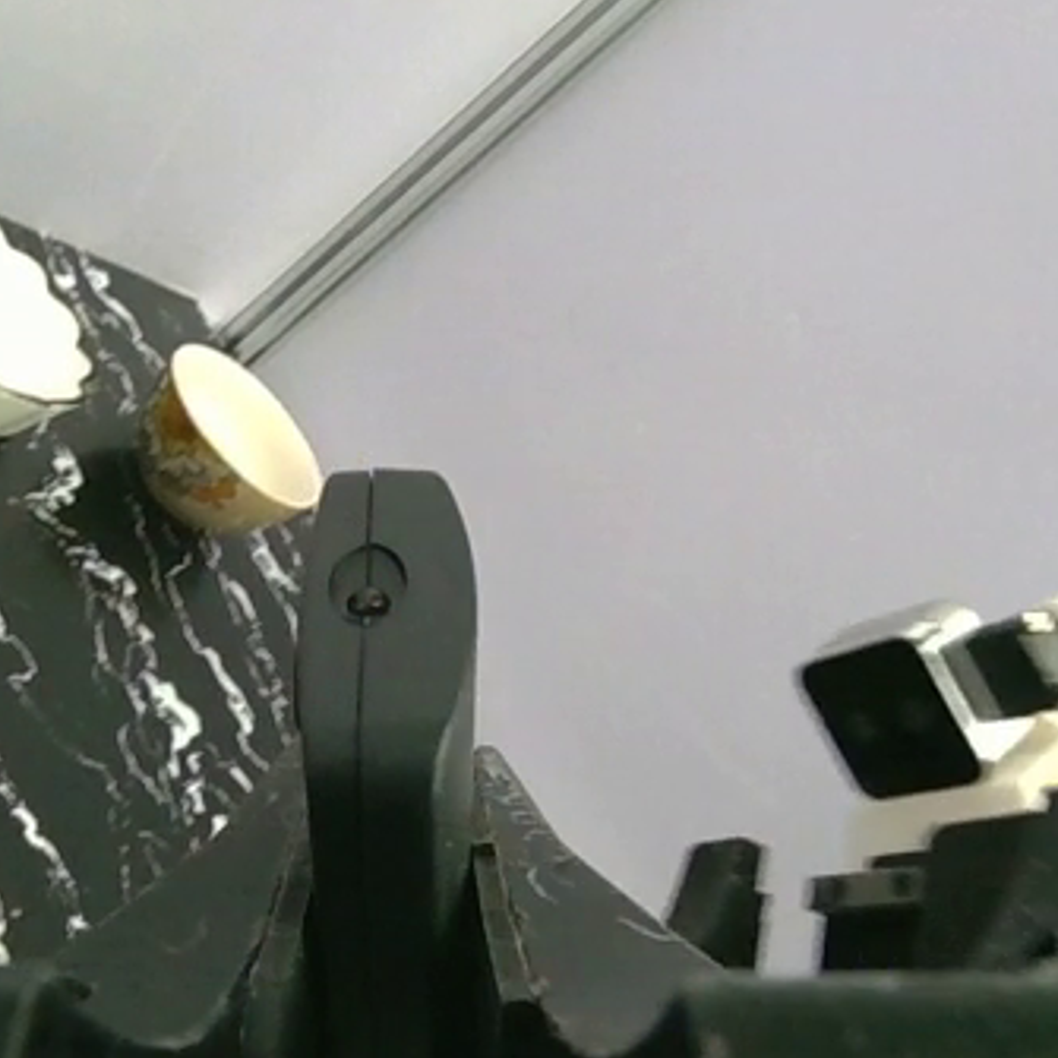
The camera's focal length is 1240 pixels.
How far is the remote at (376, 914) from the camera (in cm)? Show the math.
Real size ≈ 1.1 cm
Endpoints: (314, 914), (456, 914)
Size in pixels = 456 − 314 = 142 px
Distance = focal length × real size / size in pixels = 1240 × 1.1 / 142 = 9.6 cm
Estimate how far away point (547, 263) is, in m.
0.88
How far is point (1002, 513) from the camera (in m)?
0.73
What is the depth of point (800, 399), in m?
0.79
